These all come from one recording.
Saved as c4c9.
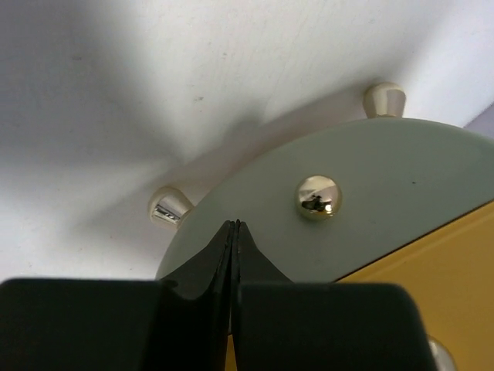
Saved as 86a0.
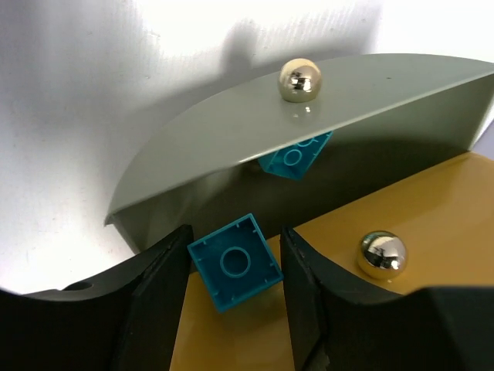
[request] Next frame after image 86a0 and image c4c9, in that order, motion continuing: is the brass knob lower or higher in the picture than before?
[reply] lower
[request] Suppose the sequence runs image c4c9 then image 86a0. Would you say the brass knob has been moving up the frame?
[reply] yes
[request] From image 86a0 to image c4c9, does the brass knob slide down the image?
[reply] yes
